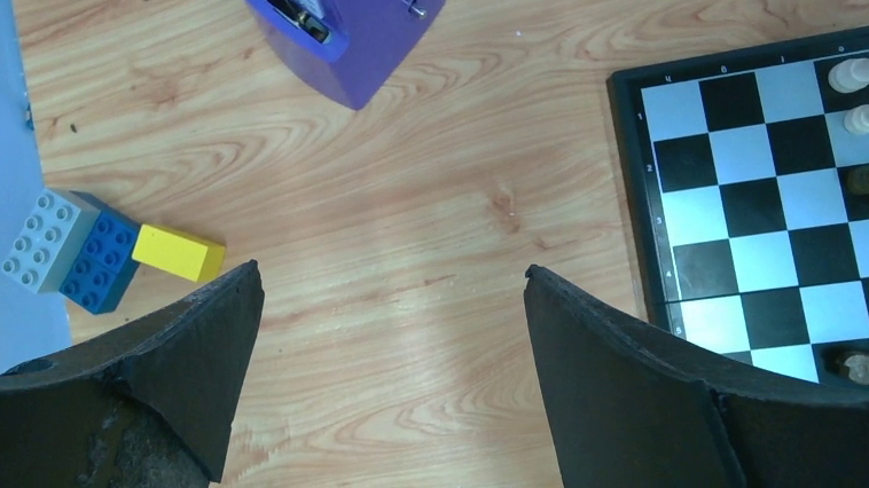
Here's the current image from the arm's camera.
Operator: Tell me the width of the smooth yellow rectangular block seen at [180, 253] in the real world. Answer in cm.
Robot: I'd put it at 2.7cm.
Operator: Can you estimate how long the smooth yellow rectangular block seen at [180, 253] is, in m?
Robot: About 0.056m, I think.
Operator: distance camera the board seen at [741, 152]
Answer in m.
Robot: Close to 0.287m.
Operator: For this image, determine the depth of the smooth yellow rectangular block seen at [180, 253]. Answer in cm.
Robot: I'd estimate 32.1cm.
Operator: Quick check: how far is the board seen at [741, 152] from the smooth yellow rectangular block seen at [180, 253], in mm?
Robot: Looks like 349mm.
